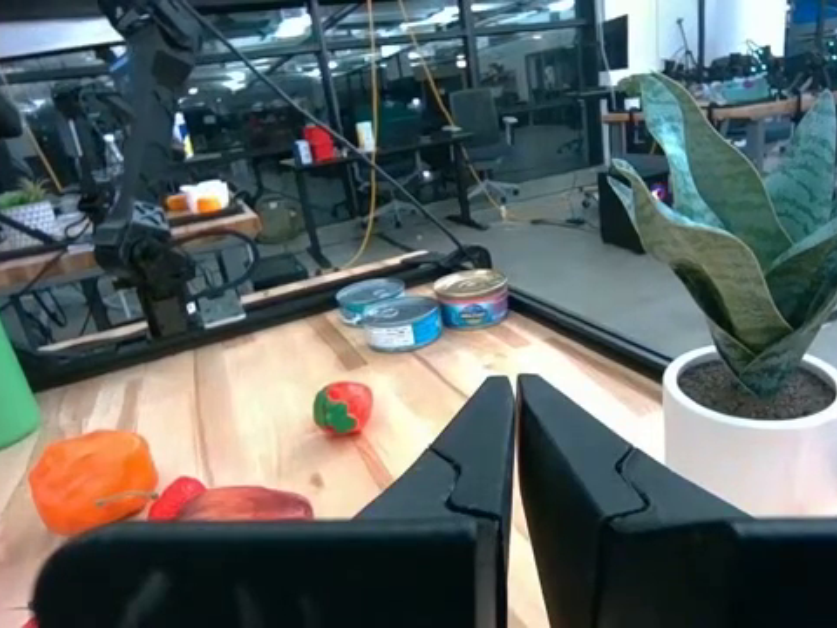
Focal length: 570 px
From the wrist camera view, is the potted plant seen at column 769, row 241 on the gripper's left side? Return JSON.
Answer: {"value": false}
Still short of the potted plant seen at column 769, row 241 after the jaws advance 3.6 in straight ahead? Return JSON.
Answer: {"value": true}
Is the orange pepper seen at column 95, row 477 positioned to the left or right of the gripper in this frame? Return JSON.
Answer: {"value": "left"}
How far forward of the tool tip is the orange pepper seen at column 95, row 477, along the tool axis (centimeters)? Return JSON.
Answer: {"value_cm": 21.0}
